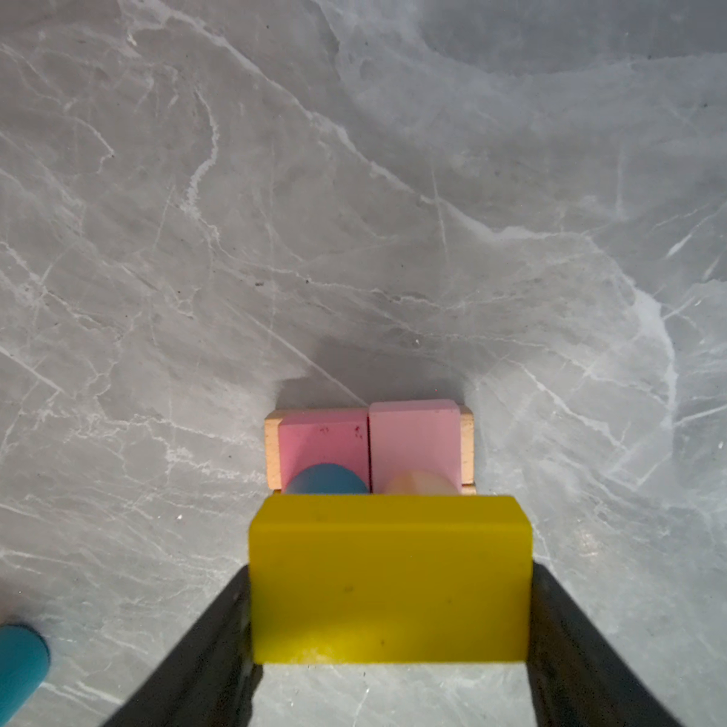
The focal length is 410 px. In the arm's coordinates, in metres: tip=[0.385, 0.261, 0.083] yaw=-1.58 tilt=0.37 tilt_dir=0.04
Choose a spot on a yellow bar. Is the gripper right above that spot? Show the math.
Yellow bar: at (388, 617)
Going straight down, the gripper lands at: (388, 585)
Error right in the picture ≈ 0.000 m
Error up in the picture ≈ 0.002 m
Picture right, in the arm's axes = (cos(yaw), sin(yaw)) = (cos(-1.58), sin(-1.58)) = (-0.009, -1.000)
Picture up, in the arm's axes = (-sin(yaw), cos(yaw)) = (1.000, -0.009)
Move = error right × picture right + error up × picture up = 0.000 × (-0.009, -1.000) + 0.002 × (1.000, -0.009) = (0.002, 0.000) m
Target = tip + move = (0.385, 0.261) + (0.002, 0.000) = (0.387, 0.261) m
Length of the move = √(0.002² + 0.000²) = 0.002 m
Lined up (within 0.02 m)? 0.002 < 0.02, so yes
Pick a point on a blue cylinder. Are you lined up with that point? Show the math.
Blue cylinder: at (326, 482)
Going straight down, the gripper lands at: (388, 585)
Error right in the picture ≈ -0.020 m
Error up in the picture ≈ 0.012 m
Picture right, in the arm's axes = (cos(yaw), sin(yaw)) = (cos(-1.58), sin(-1.58)) = (-0.009, -1.000)
Picture up, in the arm's axes = (-sin(yaw), cos(yaw)) = (1.000, -0.009)
Move = error right × picture right + error up × picture up = -0.020 × (-0.009, -1.000) + 0.012 × (1.000, -0.009) = (0.012, 0.020) m
Target = tip + move = (0.385, 0.261) + (0.012, 0.020) = (0.397, 0.281) m
Length of the move = √(0.012² + 0.020²) = 0.023 m
Lined up (within 0.02 m)? 0.023 ≥ 0.02, so no
